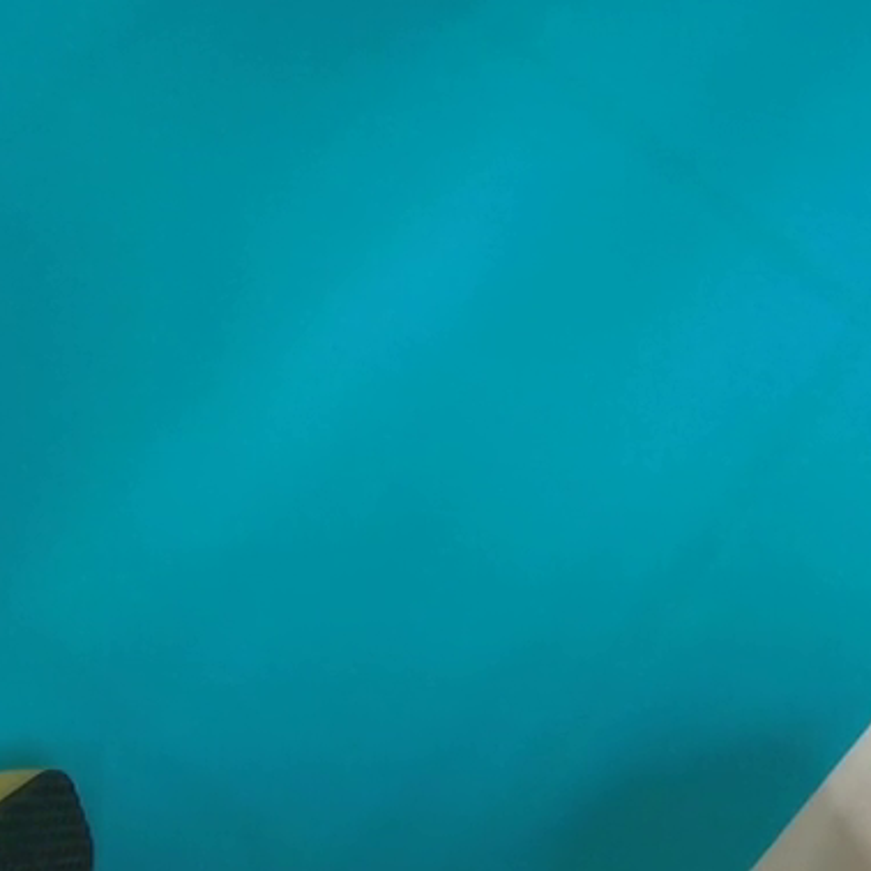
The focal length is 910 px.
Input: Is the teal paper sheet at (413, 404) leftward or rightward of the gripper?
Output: Left, that's it.
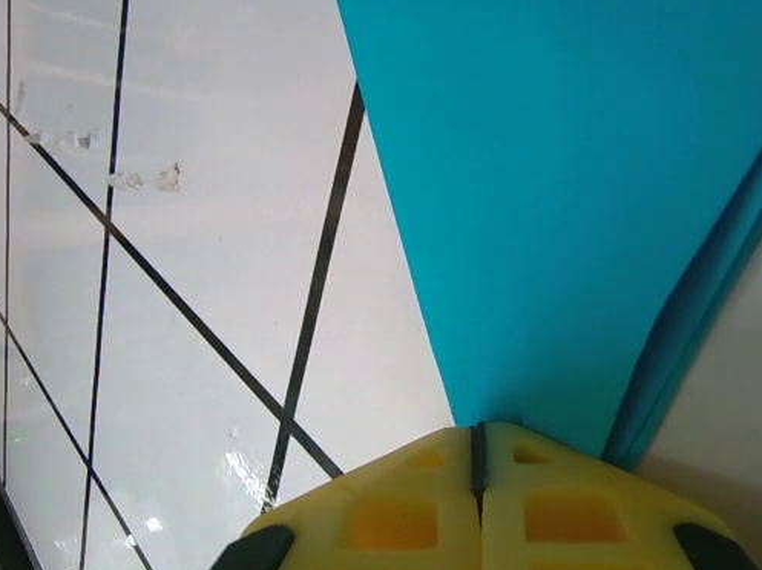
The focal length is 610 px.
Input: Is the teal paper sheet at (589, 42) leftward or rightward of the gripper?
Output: Right, that's it.
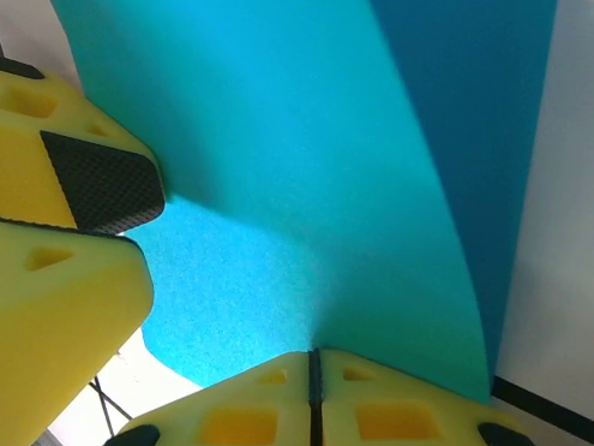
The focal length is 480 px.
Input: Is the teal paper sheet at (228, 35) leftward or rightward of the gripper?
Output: Left, that's it.
